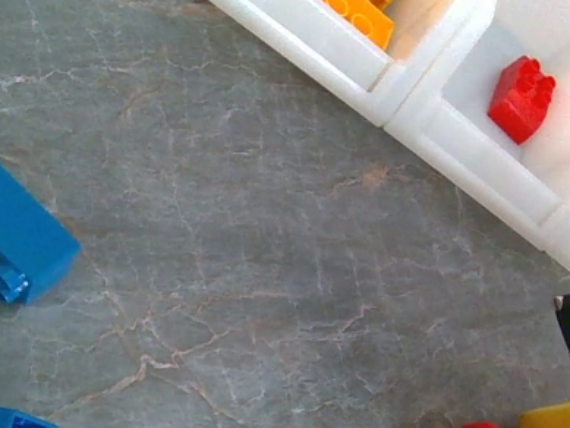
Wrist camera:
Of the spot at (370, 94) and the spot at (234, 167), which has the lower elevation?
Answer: The spot at (234, 167).
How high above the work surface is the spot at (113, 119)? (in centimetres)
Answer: Approx. 0.0 centimetres.
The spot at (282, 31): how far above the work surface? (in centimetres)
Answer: Approx. 3.3 centimetres.
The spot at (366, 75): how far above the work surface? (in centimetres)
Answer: Approx. 3.8 centimetres.
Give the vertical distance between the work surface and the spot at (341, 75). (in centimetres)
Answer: Approx. 3.3 centimetres.
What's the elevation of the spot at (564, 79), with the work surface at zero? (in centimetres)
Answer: Approx. 2.9 centimetres.
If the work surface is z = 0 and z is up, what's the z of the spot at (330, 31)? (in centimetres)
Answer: Approx. 4.2 centimetres.
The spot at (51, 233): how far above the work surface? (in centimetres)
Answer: Approx. 3.1 centimetres.
